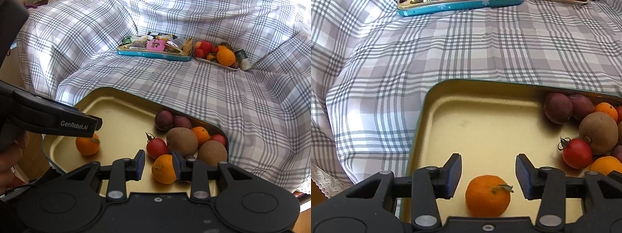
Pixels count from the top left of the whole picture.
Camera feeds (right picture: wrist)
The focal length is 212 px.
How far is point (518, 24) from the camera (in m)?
0.40
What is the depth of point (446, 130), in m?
0.26
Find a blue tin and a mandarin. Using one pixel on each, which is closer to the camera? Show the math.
Blue tin: at (459, 4), depth ≈ 43.0 cm
Mandarin: at (488, 196), depth ≈ 17.1 cm
Depths: 17.1 < 43.0
Closer: mandarin
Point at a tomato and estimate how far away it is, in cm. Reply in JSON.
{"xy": [576, 153], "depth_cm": 22.2}
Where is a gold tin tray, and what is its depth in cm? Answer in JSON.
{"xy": [476, 118], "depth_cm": 27.5}
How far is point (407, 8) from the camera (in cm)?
42.2
